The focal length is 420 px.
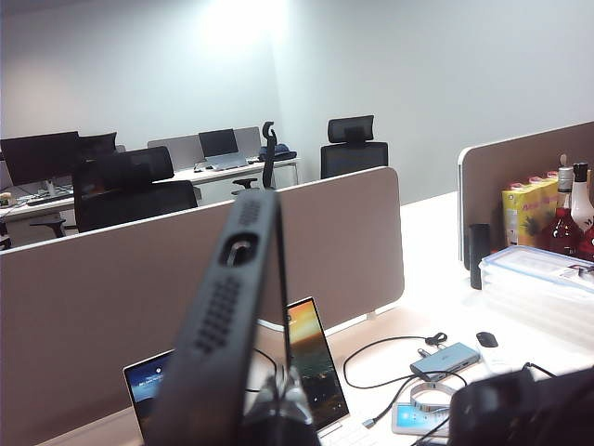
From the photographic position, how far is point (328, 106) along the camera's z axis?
4140mm

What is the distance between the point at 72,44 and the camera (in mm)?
4167

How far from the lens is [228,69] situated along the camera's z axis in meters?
4.784

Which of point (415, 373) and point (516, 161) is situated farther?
point (516, 161)

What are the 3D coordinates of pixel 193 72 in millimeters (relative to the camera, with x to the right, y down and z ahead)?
(-1223, -1668, 4645)

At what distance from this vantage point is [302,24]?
4204 millimetres

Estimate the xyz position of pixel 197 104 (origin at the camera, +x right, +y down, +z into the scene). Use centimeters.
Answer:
(-120.6, -133.6, 472.8)

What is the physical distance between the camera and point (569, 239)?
98.4cm

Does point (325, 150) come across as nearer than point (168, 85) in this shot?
Yes

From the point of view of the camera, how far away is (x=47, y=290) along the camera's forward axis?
0.641m

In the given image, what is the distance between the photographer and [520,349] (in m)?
0.802

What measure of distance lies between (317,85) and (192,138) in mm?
1351

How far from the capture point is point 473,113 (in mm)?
2686

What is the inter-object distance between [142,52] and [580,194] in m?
4.475

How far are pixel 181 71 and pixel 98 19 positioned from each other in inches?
35.09

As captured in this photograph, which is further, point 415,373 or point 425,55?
point 425,55

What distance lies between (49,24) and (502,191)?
15.049ft
